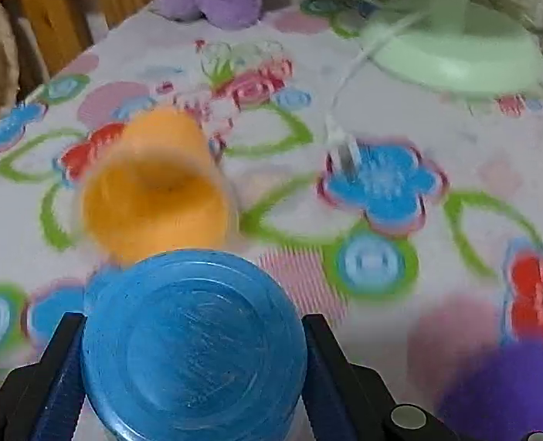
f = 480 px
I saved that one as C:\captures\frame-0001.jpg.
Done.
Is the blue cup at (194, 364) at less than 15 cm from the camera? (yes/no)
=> yes
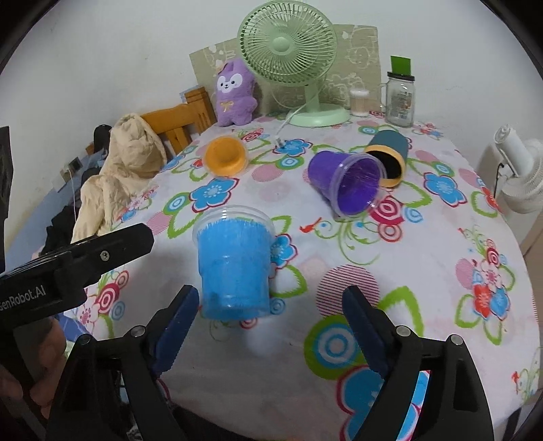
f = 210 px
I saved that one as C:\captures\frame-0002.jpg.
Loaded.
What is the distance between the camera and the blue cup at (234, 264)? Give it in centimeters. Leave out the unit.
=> 14.3
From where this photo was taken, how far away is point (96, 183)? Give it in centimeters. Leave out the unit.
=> 51.4
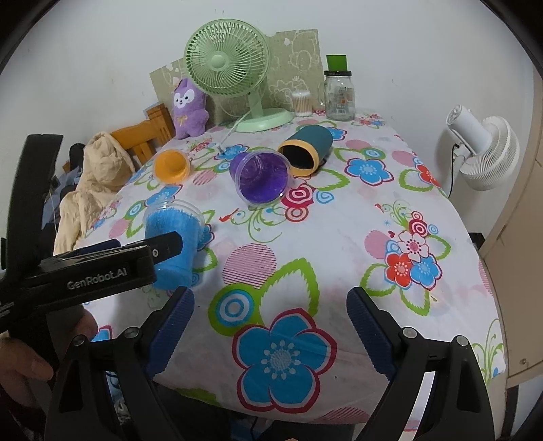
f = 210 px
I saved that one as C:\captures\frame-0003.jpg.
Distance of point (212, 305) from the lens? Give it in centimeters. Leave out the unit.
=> 19.1
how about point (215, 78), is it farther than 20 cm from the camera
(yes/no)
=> yes
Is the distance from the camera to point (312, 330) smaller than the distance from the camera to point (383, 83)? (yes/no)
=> yes
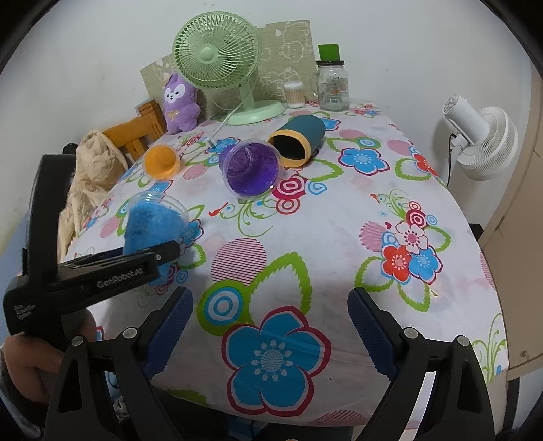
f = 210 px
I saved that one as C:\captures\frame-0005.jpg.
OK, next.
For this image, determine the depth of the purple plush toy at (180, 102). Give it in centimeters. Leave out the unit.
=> 50.8
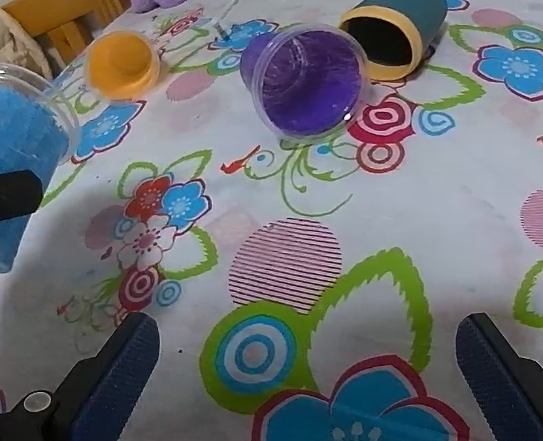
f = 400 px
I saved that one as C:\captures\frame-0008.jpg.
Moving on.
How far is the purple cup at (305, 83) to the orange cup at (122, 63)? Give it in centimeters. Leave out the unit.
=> 22.5
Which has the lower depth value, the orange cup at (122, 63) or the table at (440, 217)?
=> table
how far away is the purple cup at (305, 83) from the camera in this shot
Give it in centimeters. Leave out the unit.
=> 27.8
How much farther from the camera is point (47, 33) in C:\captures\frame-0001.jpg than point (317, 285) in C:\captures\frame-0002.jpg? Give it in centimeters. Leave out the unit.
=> 43.9
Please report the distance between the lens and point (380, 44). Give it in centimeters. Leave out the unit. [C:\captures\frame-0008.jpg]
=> 29.4
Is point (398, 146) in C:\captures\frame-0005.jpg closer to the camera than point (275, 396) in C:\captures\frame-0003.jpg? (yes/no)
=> no
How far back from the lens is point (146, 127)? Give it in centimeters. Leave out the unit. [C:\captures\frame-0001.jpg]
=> 22.3
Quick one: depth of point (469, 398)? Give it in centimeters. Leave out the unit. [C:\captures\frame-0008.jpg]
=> 13.5
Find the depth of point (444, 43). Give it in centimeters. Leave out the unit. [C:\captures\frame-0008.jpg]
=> 29.9
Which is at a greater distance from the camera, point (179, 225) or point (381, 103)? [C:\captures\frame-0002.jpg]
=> point (381, 103)
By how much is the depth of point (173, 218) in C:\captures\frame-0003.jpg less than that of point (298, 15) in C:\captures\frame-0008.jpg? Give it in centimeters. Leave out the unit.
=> 20.6
